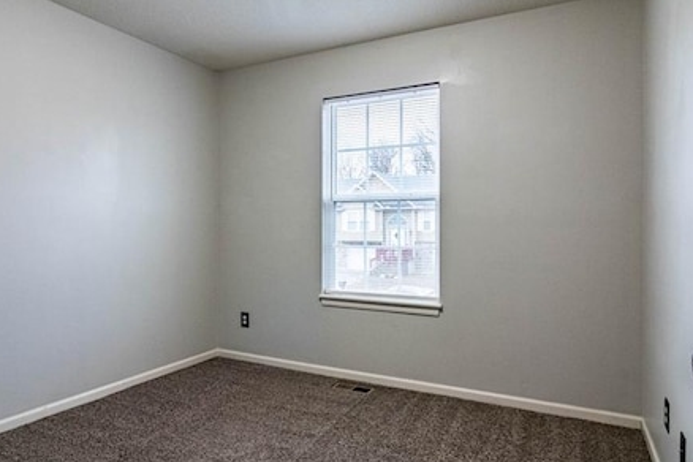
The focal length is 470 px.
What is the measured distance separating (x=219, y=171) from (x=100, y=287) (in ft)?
4.75

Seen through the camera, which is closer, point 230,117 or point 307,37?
point 307,37

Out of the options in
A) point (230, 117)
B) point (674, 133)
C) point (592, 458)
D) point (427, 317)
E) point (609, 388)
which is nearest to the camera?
point (674, 133)

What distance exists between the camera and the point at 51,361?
9.18ft

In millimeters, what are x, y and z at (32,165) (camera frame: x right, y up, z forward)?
(-1858, 387, 2697)

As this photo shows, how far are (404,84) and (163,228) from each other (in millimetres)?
2119

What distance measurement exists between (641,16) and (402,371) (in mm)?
2628

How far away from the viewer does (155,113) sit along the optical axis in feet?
11.6

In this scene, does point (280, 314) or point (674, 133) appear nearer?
point (674, 133)

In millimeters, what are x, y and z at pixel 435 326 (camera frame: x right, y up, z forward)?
(615, -664, 3235)

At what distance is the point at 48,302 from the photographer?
2783mm

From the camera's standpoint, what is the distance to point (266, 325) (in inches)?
153

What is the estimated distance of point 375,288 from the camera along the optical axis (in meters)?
3.52

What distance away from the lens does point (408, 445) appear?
8.07 ft

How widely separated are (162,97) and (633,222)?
3.34m

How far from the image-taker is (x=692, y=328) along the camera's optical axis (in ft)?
5.12

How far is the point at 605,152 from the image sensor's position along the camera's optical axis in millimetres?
2765

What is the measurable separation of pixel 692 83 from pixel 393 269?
2.20 metres

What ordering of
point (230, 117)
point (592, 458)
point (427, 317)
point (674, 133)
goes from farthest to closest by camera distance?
point (230, 117) → point (427, 317) → point (592, 458) → point (674, 133)

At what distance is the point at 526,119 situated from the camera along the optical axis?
2.96 metres

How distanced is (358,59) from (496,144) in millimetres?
1225

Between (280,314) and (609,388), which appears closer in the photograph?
(609,388)

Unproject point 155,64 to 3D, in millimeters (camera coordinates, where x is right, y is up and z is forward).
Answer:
(-1463, 1276, 3532)
